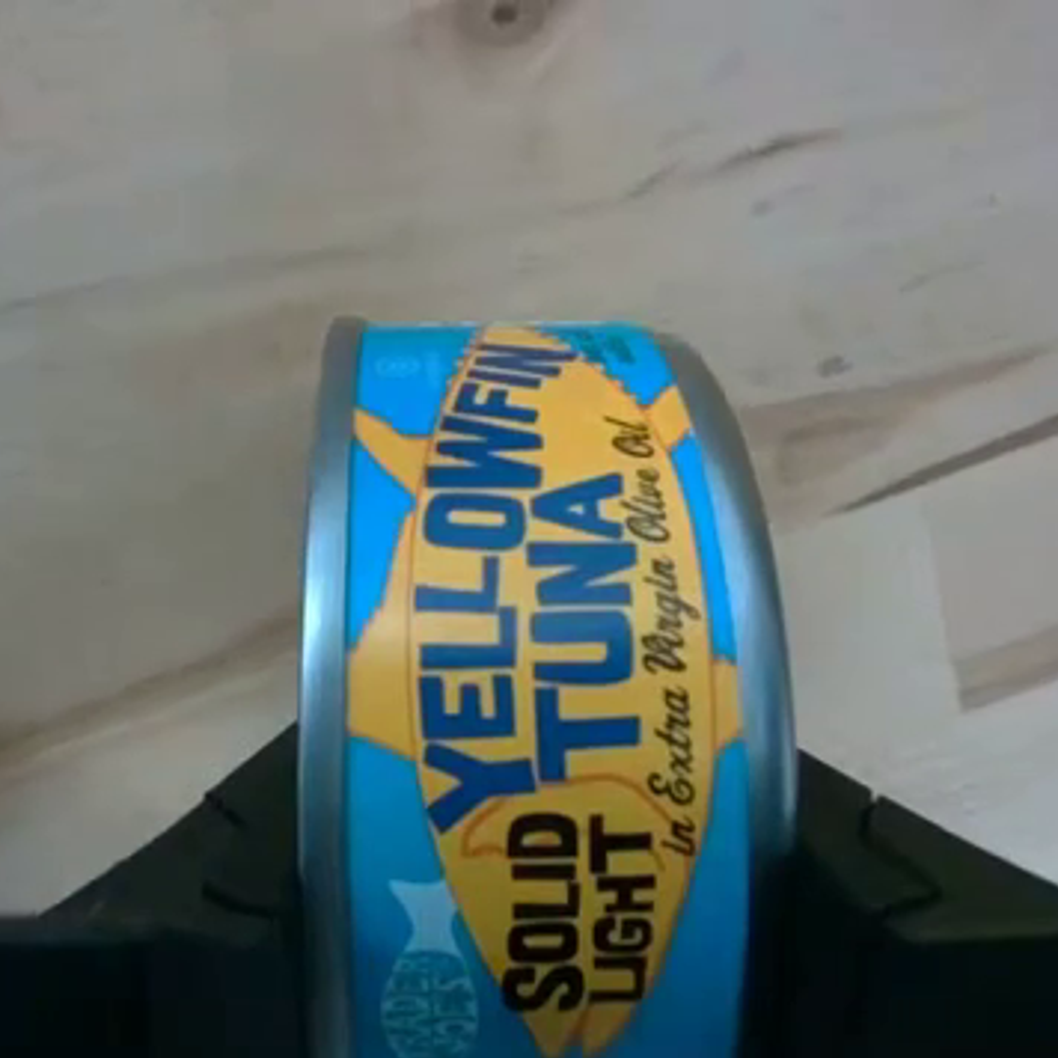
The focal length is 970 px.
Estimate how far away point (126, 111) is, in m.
0.12
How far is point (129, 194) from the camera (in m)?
0.13
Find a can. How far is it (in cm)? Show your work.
Pixel: (545, 699)
Edges: (301, 693), (789, 693)
Size in the image = 789 - 301 = 488 px
Actual size: about 3.4 cm
Depth = focal length * actual size / size in the image = 970 * 3.4 / 488 = 6.8 cm
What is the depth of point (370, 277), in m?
0.13
